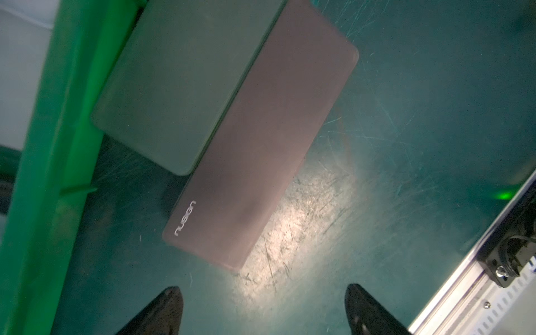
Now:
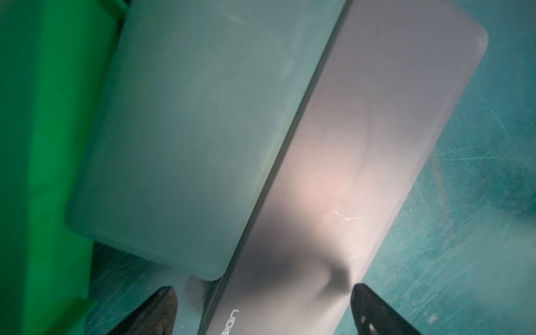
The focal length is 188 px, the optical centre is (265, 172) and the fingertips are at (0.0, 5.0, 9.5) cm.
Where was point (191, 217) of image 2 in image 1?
[172, 130]
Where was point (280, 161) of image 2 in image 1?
[230, 104]
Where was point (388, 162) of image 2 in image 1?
[298, 119]
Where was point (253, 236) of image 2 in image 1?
[210, 149]
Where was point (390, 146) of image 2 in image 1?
[299, 110]
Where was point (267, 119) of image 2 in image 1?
[223, 77]
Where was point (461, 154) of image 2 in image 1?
[361, 133]
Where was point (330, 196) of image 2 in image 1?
[261, 133]
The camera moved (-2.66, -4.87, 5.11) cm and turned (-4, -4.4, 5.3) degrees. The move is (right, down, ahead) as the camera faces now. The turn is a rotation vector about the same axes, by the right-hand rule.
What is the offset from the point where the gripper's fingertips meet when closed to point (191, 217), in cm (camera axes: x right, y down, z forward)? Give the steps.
In image 1: (172, 130)
Lens distortion: small
Corrected for the turn = (172, 130) rotated by (4, 4.4, -5.3) degrees = (184, 126)
Disparity in y = 126 - 217 = -91 px
Pixels from centre = 126 - 172 = -46 px
Depth = (focal length · move down - pixels from centre · move ahead) / disparity = (188 · (-4.87) - (-46) · 5.11) / (-91) = (-915.56 - (-235.06)) / (-91) = -680.5 / (-91) = 7.5 cm
Right of the camera = (x - centre x) · depth / focal length = (191 - 265) · 7.5 / 188 = -3.0 cm
Down from the camera = (y - centre y) · depth / focal length = (217 - 172) · 7.5 / 188 = 1.8 cm
Offset = (right, down, depth) - fingertips = (-3.0, 1.8, 7.5) - (0.0, 5.0, 9.5) = (-3.0, -3.2, -2.0) cm
Between the fingers? no
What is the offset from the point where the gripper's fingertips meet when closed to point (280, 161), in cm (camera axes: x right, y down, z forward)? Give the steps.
In image 1: (230, 104)
Lens distortion: small, but non-square pixels can throw off triangulation
Depth ≈ 8.4 cm
Right of the camera = (x - centre x) · depth / focal length = (280 - 265) · 8.4 / 188 = 0.7 cm
Down from the camera = (y - centre y) · depth / focal length = (161 - 172) · 8.4 / 188 = -0.5 cm
Offset = (right, down, depth) - fingertips = (0.7, -0.5, 8.4) - (0.0, 5.0, 9.5) = (0.7, -5.5, -1.1) cm
Between the fingers? no
